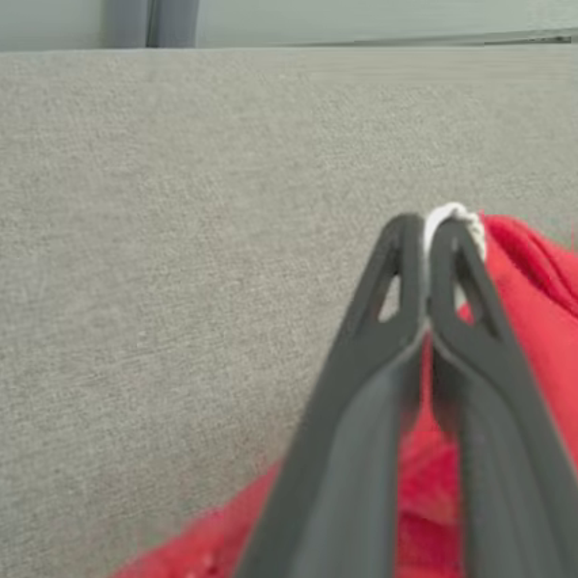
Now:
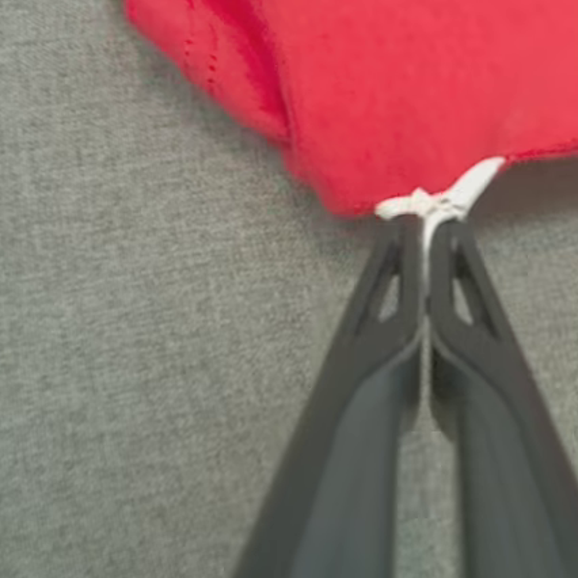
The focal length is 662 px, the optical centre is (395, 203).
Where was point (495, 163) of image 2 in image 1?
out of view
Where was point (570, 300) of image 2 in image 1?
out of view
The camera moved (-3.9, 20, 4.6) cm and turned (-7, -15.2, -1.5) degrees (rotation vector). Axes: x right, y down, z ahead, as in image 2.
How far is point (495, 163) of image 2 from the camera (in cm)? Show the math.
Same point in image 1: out of view, so can't triangulate
Estimated depth ≈ 12.7 cm
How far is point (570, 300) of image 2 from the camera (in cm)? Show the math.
Same point in image 1: out of view, so can't triangulate
Estimated depth ≈ 14.0 cm
